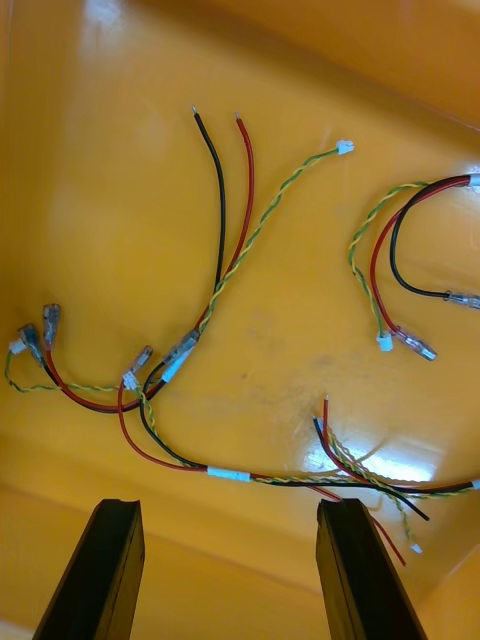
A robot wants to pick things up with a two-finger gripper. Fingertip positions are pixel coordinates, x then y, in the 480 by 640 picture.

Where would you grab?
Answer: [[358, 247], [427, 243]]

